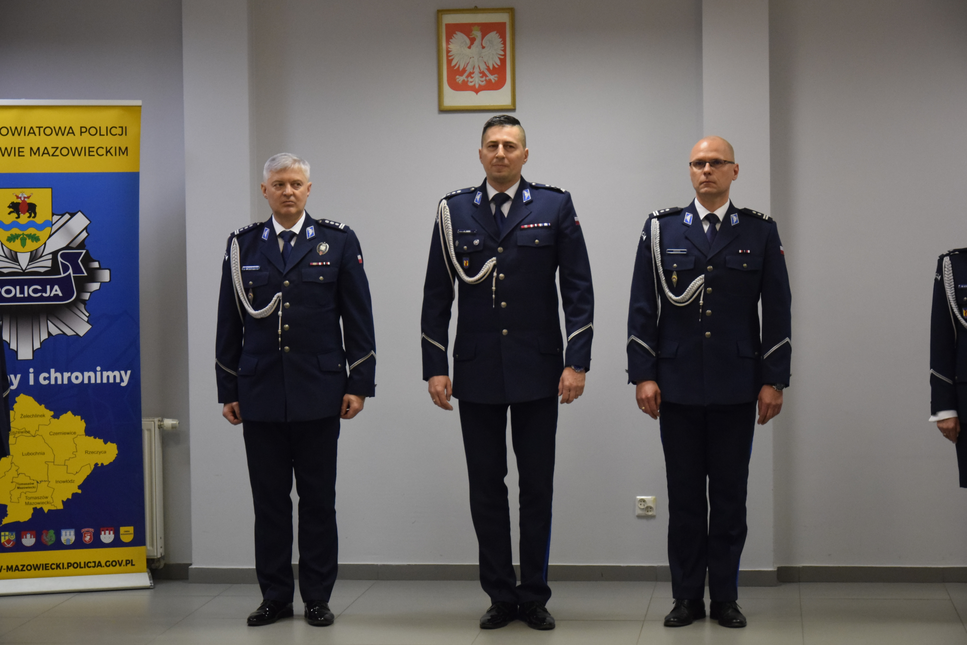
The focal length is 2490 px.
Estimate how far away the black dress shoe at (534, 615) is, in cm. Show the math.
Edge pixels: (517, 618), (554, 618)
True size across the line of sight: about 13.9 cm
Size in the image = 554 - 517 = 37 px
Distance from the camera = focal length * true size / size in the image = 2490 * 13.9 / 37 = 935.4 cm
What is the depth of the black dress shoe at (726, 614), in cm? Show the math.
Edge pixels: (709, 616), (744, 616)
True size across the line of sight: about 13.4 cm
Size in the image = 744 - 709 = 35 px
Distance from the camera = focal length * true size / size in the image = 2490 * 13.4 / 35 = 953.3 cm
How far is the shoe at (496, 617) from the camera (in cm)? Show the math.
Edge pixels: (481, 617), (516, 617)
True size across the line of sight: about 13.8 cm
Size in the image = 516 - 481 = 35 px
Distance from the camera = focal length * true size / size in the image = 2490 * 13.8 / 35 = 981.8 cm
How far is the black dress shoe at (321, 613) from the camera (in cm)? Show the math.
Edge pixels: (304, 615), (334, 615)
True size across the line of sight: about 11.8 cm
Size in the image = 334 - 304 = 30 px
Distance from the camera = focal length * true size / size in the image = 2490 * 11.8 / 30 = 979.4 cm
